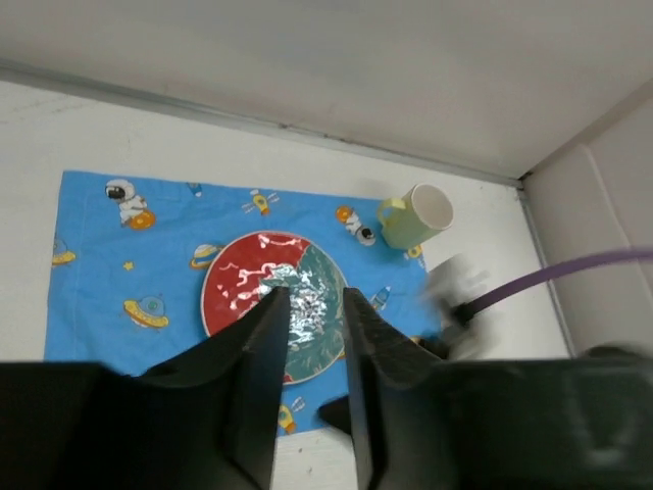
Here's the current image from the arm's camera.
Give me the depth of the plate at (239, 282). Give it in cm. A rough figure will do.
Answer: about 54 cm
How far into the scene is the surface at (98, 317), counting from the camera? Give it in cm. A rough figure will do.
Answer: about 47 cm
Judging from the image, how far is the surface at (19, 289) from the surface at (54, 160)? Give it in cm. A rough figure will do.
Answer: about 18 cm
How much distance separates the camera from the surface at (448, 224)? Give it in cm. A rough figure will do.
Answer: about 62 cm
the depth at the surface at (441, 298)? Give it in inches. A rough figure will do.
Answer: about 10 in
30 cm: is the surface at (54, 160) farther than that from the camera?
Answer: yes
